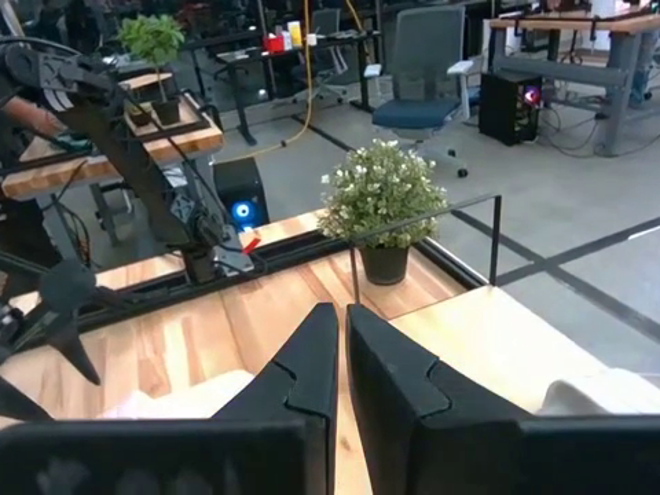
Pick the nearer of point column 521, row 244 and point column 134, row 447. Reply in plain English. Looking at point column 521, row 244 and point column 134, row 447, the camera sits closer to point column 134, row 447.
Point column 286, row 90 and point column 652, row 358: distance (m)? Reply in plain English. The distance separating point column 286, row 90 and point column 652, row 358 is roughly 4.75 meters.
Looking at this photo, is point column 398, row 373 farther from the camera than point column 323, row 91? No
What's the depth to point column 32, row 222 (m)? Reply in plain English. Point column 32, row 222 lies at roughly 1.76 meters from the camera.
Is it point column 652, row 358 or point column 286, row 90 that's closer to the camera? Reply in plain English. Of point column 652, row 358 and point column 286, row 90, the shallower in depth is point column 652, row 358.
